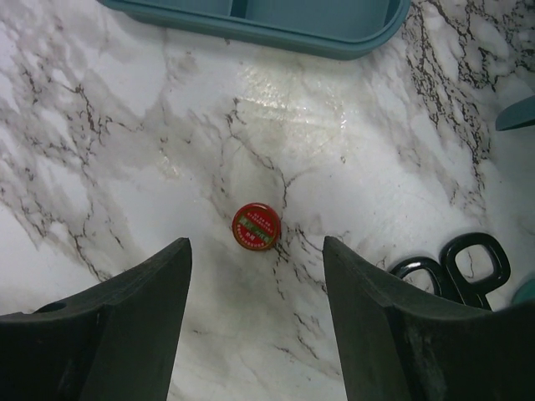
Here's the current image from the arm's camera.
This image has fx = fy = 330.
Query: From the camera's view, does the shallow divided tray at pixel (343, 29) sit to the right or to the left of the small orange-red disc?
Result: right
Query: Would a 4 centimetres advance of the gripper push its fingertips past the spot where they're even with the small orange-red disc?
Result: yep
Query: The shallow divided tray at pixel (343, 29) won't move. To reach it, does the small orange-red disc go up or down in the image?
Result: up
